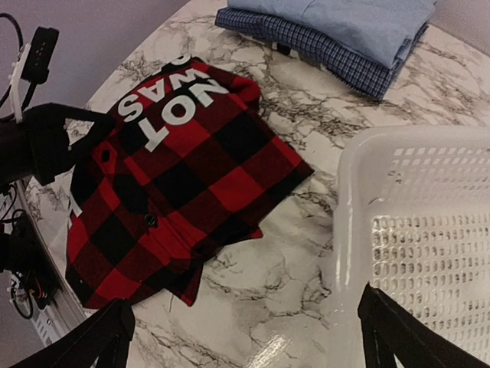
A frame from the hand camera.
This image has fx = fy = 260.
[request] Should the camera swing right or left to bring the plaid shirt at <368, 77> toward the centre of the view?
[reply] right
[request] With the camera held level facing south, which way from centre lies the plaid shirt at <368, 77>, east or west?
[reply] west
